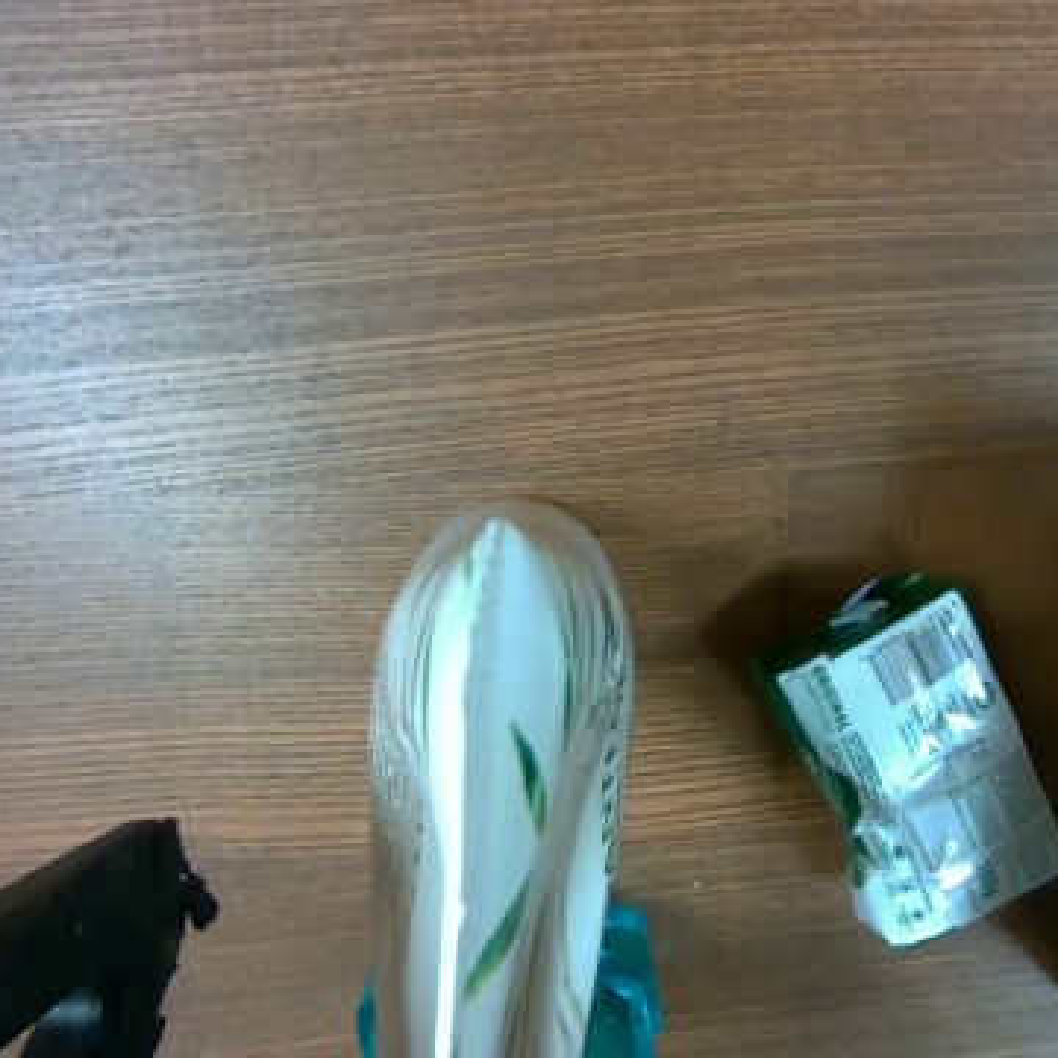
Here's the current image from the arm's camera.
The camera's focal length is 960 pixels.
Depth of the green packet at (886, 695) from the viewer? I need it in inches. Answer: 9.4 in
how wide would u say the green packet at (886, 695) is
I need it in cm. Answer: 5.1 cm
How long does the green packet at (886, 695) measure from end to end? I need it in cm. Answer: 8.9 cm
